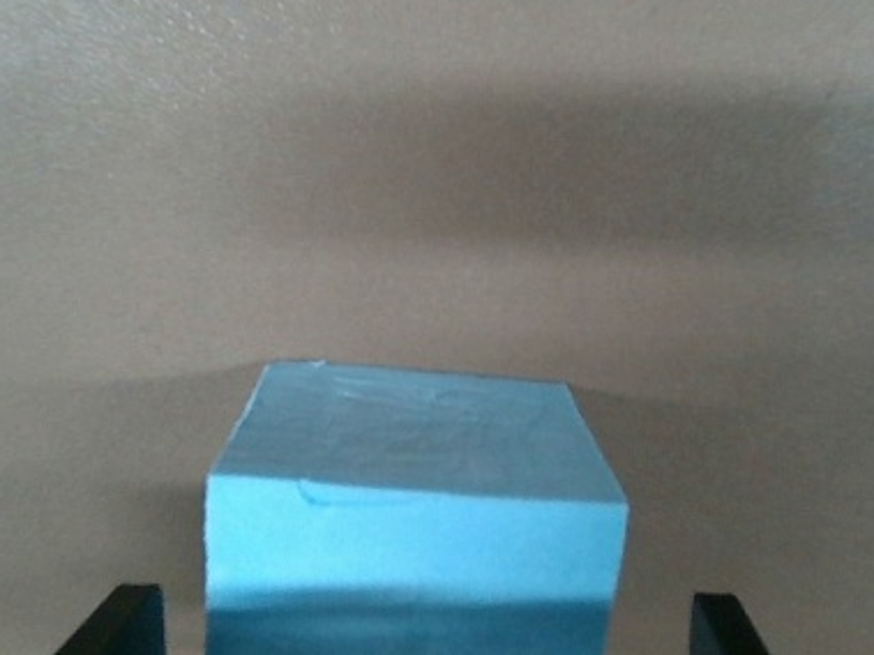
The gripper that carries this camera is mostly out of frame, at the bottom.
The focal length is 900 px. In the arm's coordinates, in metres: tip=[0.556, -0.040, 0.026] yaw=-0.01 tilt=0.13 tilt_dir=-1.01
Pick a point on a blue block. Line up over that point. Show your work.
Blue block: pixel (418, 526)
Where the gripper would land: (428, 645)
Error right in the image ≈ 0.000 m
Error up in the image ≈ 0.040 m
Image right, in the arm's axes = (cos(yaw), sin(yaw)) = (cos(-0.01), sin(-0.01)) = (1.000, -0.010)
Image up, in the arm's axes = (-sin(yaw), cos(yaw)) = (0.010, 1.000)
Move = error right × image right + error up × image up = 0.000 × (1.000, -0.010) + 0.040 × (0.010, 1.000) = (0.000, 0.040) m
Goal = tip + move = (0.556, -0.040) + (0.000, 0.040) = (0.556, 0.000) m
Distance to move = √(0.000² + 0.040²) = 0.040 m
Lined up before moving (within 0.02 m)? 0.040 ≥ 0.02, so no
